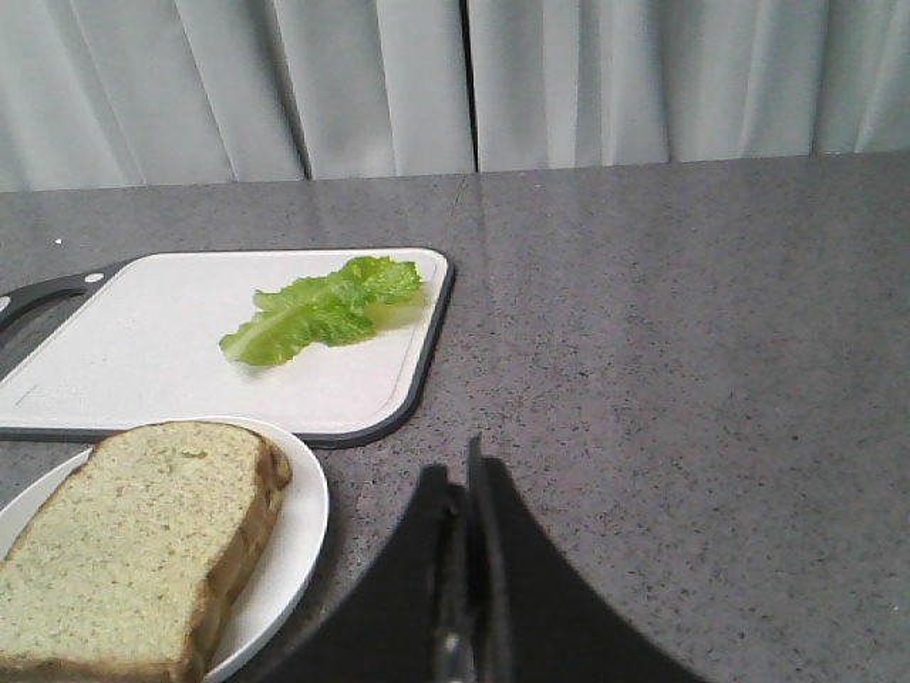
Q: The plate @ x=295, y=535: left or right of the hand?
A: The plate @ x=295, y=535 lies to the gripper's left.
Q: The lettuce @ x=329, y=308: left or right of the hand?
A: The lettuce @ x=329, y=308 lies to the gripper's left.
Q: The bread @ x=134, y=535: left or right of the hand?
A: The bread @ x=134, y=535 lies to the gripper's left.
Q: The dark-rimmed cutting board @ x=171, y=356: left or right of the hand?
A: The dark-rimmed cutting board @ x=171, y=356 lies to the gripper's left.
Q: Estimate how much forward motion is left before the fingertips come level with the dark-rimmed cutting board @ x=171, y=356. (in centimetres)
A: Measured along the approach axis, the fingertips are short of the dark-rimmed cutting board @ x=171, y=356 by 37.3 cm.
Q: From the end effector's own viewpoint, up or down to point at the plate @ x=295, y=535?
A: To be aimed dead at the plate @ x=295, y=535, I should move in my camera view down.
